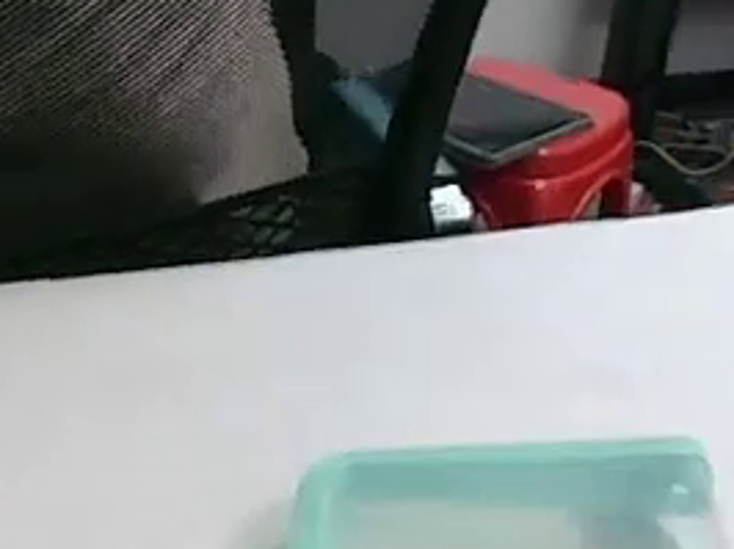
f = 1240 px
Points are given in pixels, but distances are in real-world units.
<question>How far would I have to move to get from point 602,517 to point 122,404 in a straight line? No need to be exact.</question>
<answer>175mm</answer>
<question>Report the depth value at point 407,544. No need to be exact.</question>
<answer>406mm</answer>
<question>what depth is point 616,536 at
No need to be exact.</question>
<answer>414mm</answer>
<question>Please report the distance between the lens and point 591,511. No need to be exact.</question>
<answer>424mm</answer>
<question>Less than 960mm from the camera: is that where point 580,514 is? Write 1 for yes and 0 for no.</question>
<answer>1</answer>
